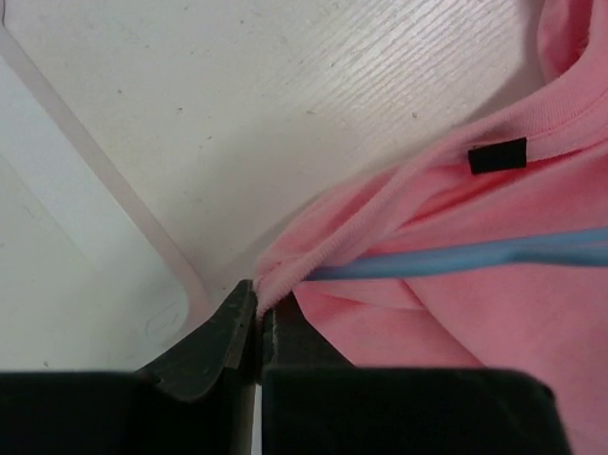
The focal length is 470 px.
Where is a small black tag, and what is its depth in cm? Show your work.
Location: (507, 155)
Endpoints: (469, 161), (525, 152)
Size in the image = sqrt((525 - 469)^2 + (161 - 152)^2) = 57 px
Actual size ≈ 1.8 cm
Depth = focal length * actual size / size in the image = 470 * 1.8 / 57 = 14.8 cm
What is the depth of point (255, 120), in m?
0.202
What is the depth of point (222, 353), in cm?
8.9
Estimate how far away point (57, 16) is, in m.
0.199
